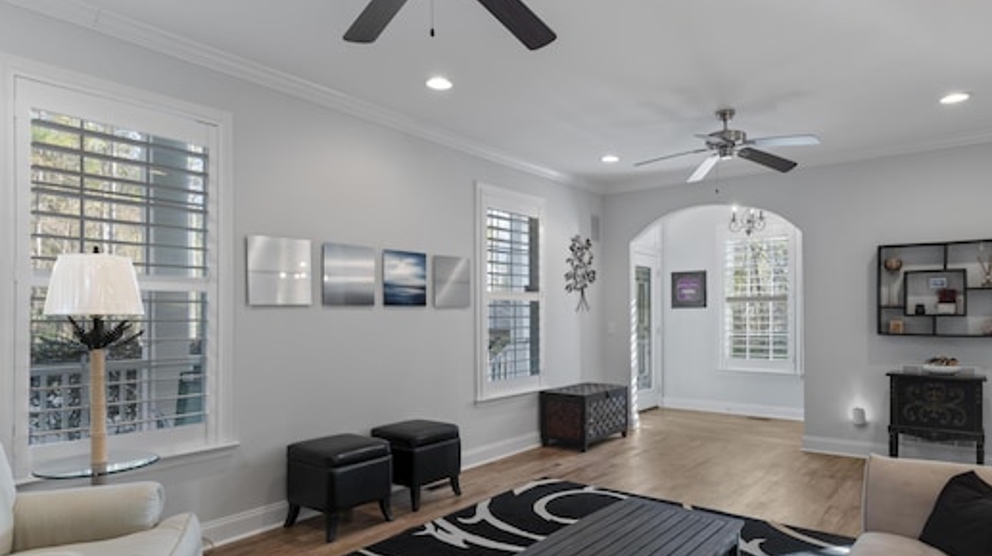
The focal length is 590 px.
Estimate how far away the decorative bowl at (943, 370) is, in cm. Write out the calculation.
Edge pixels: (922, 368), (963, 370)
Physical span ≈ 33.4 cm
Span in the image = √((963 − 922)² + (370 − 368)²) = 41 px
Distance from the camera = focal length × physical span ÷ span in the image = 590 × 33.4 ÷ 41 = 480.6 cm
